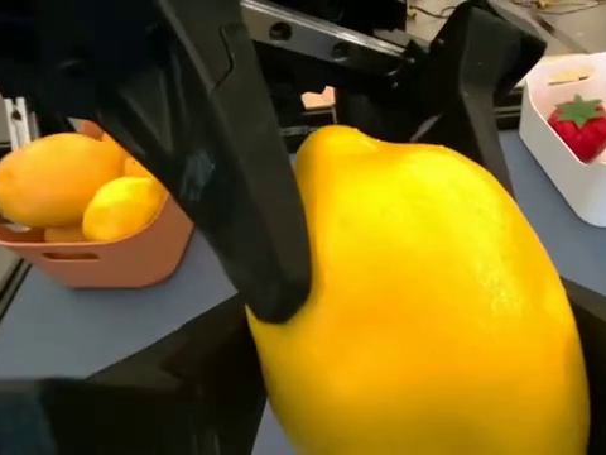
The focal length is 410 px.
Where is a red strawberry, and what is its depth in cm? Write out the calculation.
Pixel: (580, 120)
Edge pixels: (566, 102), (605, 147)
Apparent size = √((605 - 566)² + (147 - 102)²) = 60 px
True size ≈ 6.1 cm
Depth = focal length × true size / apparent size = 410 × 6.1 / 60 = 41.7 cm
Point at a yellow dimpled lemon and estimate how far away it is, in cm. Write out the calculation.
Pixel: (125, 204)
Edge pixels: (109, 182), (135, 233)
Apparent size = √((135 - 109)² + (233 - 182)²) = 57 px
True size ≈ 4.6 cm
Depth = focal length × true size / apparent size = 410 × 4.6 / 57 = 33.1 cm
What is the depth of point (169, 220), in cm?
36.7
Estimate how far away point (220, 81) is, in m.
0.08
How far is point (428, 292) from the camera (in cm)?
6.7
